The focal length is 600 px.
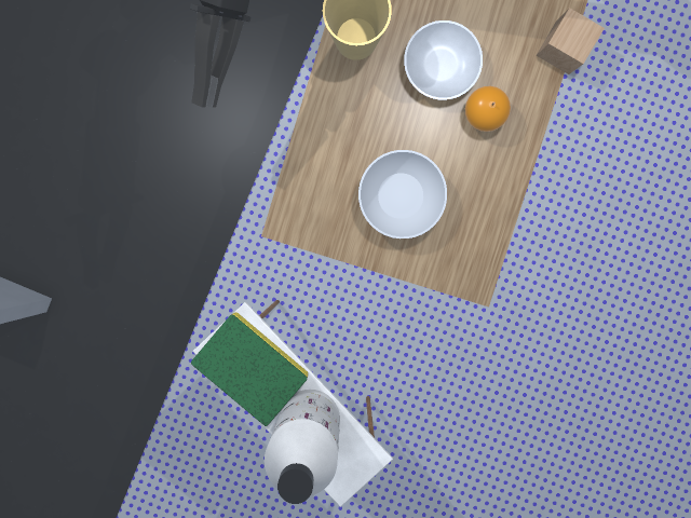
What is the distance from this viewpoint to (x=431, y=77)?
0.877 m

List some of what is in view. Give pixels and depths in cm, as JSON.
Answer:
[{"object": "sponge", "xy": [249, 368], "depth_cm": 66.0}, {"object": "cup", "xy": [356, 25], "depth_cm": 87.5}, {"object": "block", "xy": [570, 41], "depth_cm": 82.2}, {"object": "bottle", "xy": [303, 446], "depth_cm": 53.9}]

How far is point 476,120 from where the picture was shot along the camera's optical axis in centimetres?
83.8

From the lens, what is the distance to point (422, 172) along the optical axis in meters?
0.872

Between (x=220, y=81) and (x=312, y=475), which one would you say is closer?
(x=312, y=475)

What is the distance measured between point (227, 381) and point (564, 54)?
62.4 centimetres

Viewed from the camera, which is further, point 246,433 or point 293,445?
point 246,433

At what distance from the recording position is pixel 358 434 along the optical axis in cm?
68.9

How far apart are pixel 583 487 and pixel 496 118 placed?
1.856ft

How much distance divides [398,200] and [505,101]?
0.202 m

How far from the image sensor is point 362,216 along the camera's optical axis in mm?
890

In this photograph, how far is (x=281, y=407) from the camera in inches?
26.03

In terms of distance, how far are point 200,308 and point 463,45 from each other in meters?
1.213

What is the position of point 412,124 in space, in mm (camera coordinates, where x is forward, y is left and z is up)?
(884, -100, 198)

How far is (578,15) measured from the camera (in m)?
0.820

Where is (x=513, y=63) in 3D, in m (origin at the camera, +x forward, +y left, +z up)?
(0.879, -0.246, 0.288)

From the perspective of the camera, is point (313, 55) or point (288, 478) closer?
point (288, 478)

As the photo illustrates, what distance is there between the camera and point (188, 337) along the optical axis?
181.5cm
